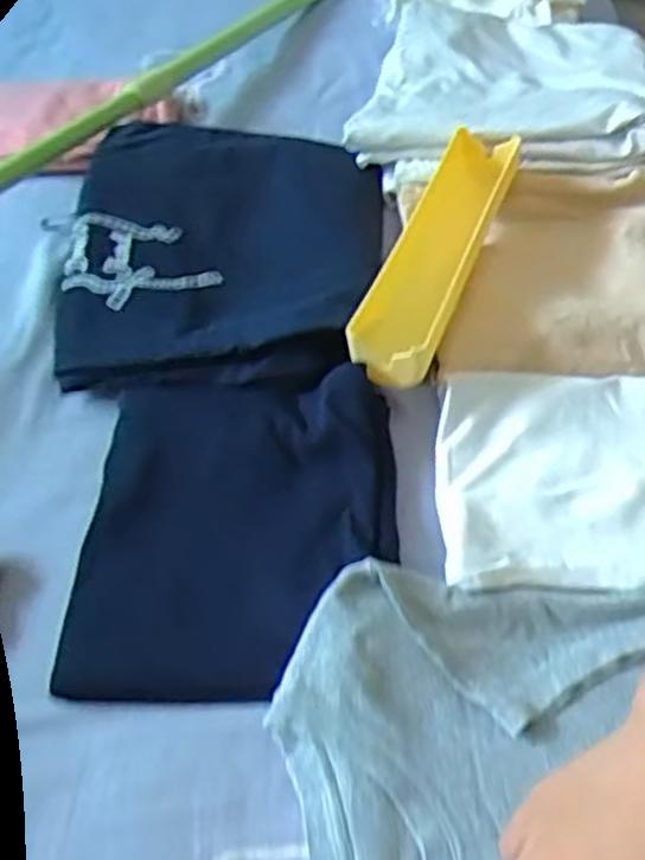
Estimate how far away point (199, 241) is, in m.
0.61
